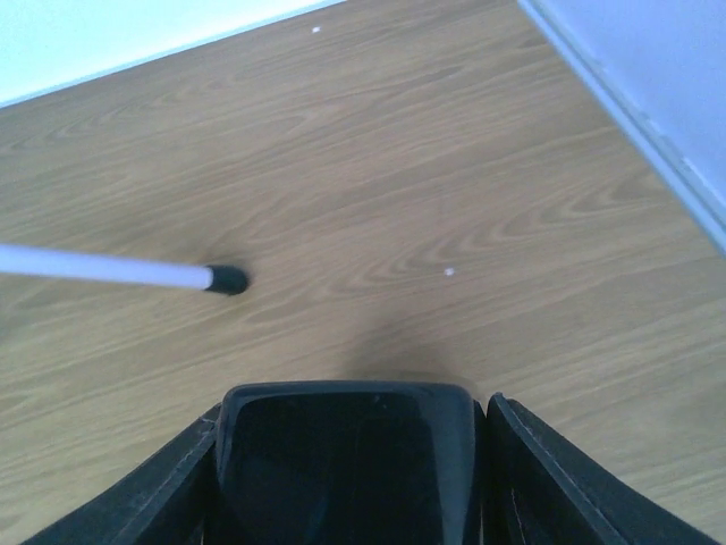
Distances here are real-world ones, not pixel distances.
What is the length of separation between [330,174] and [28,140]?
284 mm

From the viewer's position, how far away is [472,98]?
353mm

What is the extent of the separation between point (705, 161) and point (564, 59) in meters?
0.135

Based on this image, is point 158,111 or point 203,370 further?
point 158,111

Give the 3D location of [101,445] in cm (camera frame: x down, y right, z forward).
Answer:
(10.3, -15.8, 26.3)

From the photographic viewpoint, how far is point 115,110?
0.396 meters

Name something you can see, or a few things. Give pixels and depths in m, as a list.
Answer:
- metronome (345, 453): 0.069 m

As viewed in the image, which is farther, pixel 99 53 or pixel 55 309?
pixel 99 53

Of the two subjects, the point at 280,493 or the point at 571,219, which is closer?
the point at 280,493

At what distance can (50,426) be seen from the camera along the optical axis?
0.272 m

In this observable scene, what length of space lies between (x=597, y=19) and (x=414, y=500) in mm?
441

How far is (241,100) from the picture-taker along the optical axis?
383mm

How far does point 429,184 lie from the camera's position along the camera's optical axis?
1.052 ft

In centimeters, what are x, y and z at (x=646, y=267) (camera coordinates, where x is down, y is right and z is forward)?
(-0.4, 17.5, 27.4)

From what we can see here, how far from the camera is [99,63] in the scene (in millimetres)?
424

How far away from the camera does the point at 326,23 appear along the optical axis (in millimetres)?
418

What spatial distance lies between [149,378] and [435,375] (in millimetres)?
178

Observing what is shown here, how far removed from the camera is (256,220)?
0.323 metres
